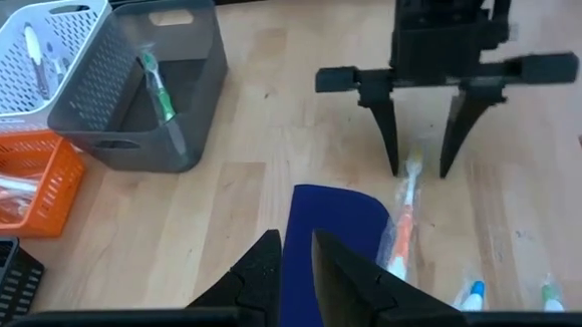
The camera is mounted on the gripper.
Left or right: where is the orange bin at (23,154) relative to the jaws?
left
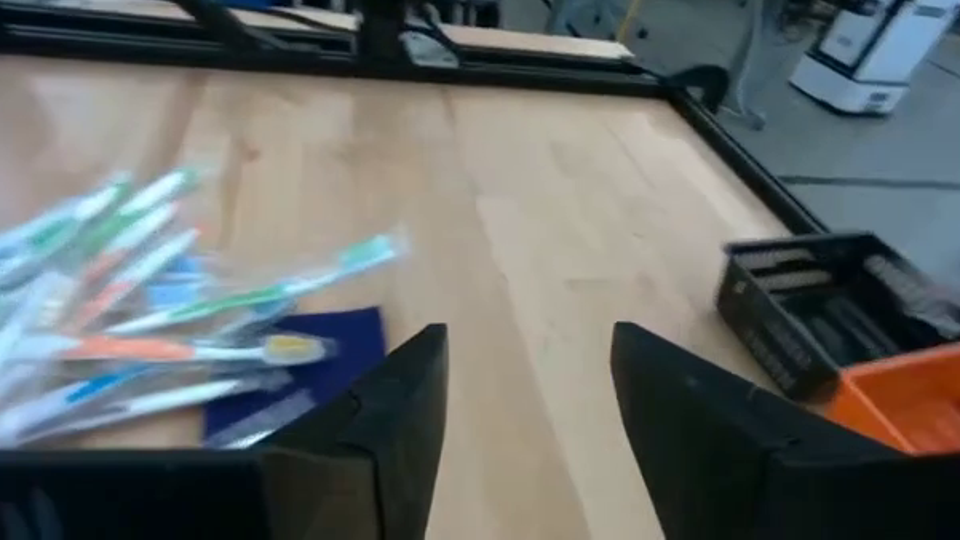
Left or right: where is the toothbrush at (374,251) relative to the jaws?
left
